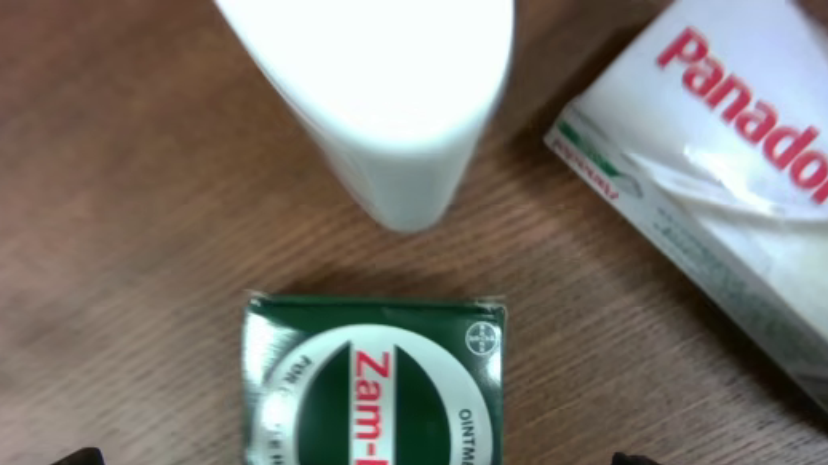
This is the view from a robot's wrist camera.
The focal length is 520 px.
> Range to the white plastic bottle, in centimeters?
5.3 cm
